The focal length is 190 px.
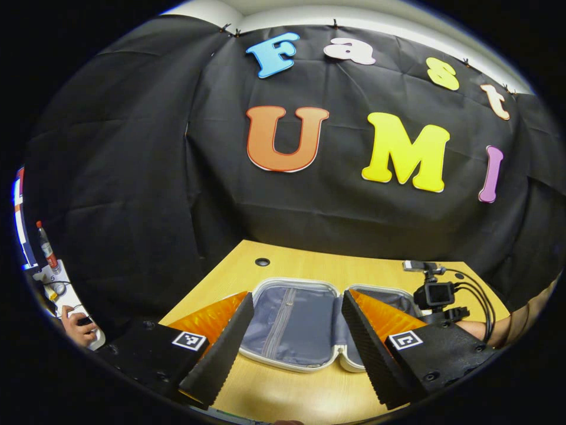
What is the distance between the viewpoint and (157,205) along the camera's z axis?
0.588 metres

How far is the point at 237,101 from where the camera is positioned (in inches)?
23.71

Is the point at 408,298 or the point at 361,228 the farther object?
the point at 361,228

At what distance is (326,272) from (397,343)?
0.550 m

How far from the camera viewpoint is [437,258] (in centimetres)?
60.0

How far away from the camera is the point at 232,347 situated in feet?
0.268

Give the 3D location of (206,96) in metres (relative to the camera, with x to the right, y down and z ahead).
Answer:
(-0.328, -0.529, 0.573)

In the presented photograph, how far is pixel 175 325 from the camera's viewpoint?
0.255 feet

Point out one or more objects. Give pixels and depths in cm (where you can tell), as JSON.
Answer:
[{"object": "table", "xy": [303, 396]}, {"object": "suitcase", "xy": [291, 324], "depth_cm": 31.0}, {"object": "sleeve", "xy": [520, 321]}]

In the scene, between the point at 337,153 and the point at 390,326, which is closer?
the point at 390,326

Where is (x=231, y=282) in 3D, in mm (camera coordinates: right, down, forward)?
(-150, 221, 481)

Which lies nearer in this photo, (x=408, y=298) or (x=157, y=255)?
(x=408, y=298)

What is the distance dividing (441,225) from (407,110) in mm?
532

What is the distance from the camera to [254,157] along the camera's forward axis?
2.166ft

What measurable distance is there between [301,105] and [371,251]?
0.693 metres

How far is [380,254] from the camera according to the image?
66.2cm

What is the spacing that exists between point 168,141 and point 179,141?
0.166ft

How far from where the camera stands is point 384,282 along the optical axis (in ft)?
1.693
